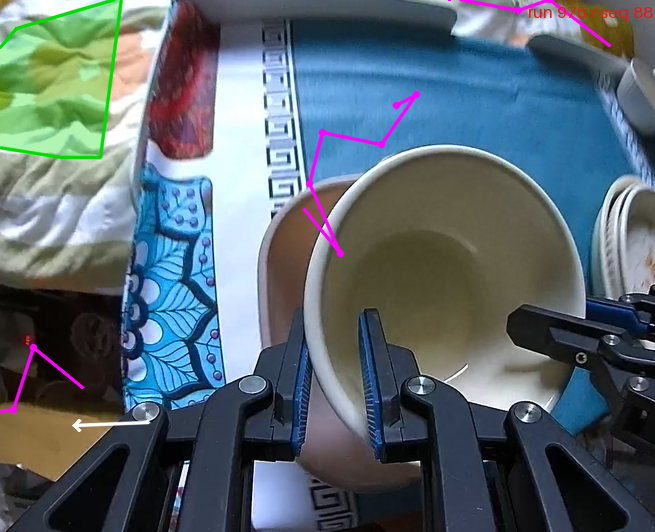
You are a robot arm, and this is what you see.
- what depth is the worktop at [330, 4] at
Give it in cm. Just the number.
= 24.7
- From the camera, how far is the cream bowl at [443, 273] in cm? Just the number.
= 15.7
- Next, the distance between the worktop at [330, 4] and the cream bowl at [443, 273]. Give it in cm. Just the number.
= 25.7
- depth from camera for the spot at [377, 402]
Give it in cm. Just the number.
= 7.9
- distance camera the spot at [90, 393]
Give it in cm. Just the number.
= 73.3
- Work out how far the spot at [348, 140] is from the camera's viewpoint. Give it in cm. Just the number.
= 23.9
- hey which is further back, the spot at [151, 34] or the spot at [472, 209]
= spot at [151, 34]
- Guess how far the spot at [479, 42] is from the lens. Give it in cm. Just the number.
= 28.7
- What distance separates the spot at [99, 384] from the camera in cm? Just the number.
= 74.4
